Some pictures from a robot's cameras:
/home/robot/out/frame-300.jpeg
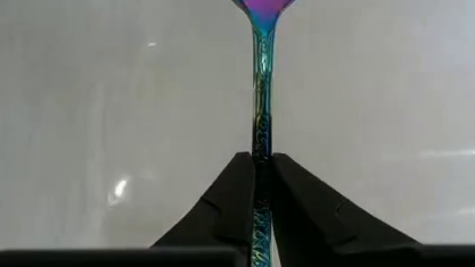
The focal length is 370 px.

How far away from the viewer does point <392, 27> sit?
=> around 26.5 cm
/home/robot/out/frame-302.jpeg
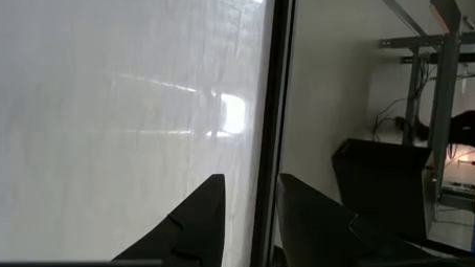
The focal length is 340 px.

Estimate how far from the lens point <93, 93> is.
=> around 24.1 cm
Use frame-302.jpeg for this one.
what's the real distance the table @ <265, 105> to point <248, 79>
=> around 4.2 cm
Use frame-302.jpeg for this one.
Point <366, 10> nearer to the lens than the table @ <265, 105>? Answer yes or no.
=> no
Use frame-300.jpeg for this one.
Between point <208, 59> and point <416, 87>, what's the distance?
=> around 14.7 cm
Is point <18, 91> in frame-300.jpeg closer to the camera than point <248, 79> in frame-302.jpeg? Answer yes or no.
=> yes
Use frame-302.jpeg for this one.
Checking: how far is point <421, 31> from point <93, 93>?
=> around 397.6 cm
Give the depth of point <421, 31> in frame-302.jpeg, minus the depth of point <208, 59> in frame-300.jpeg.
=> 329.7 cm
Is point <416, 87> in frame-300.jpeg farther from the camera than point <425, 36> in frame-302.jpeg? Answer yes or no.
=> no
